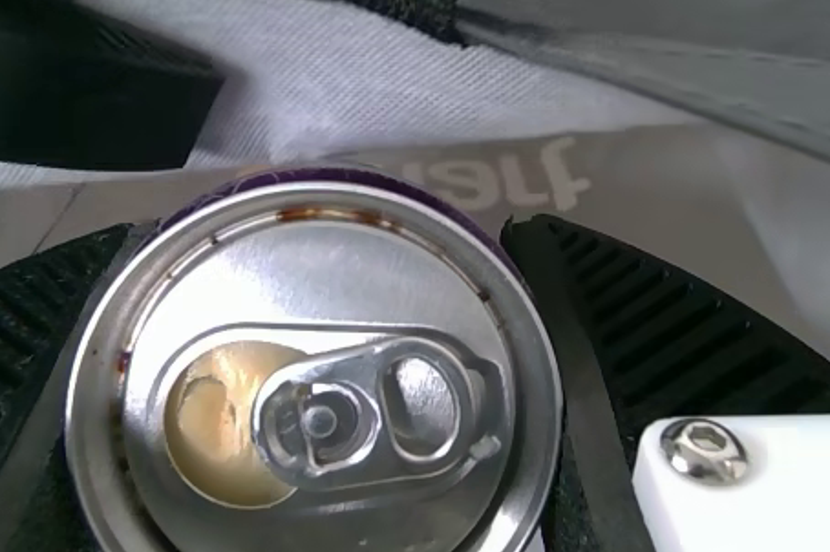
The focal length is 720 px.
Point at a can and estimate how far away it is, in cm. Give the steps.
Pixel: (333, 540)
Edge pixels: (66, 400), (560, 400)
Size in pixels = 560 - 66 = 494 px
Actual size ≈ 5.5 cm
Distance from the camera = focal length × actual size / size in pixels = 720 × 5.5 / 494 = 8.0 cm
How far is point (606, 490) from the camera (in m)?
0.067
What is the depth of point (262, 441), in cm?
8.0
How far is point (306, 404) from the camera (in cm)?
8.0
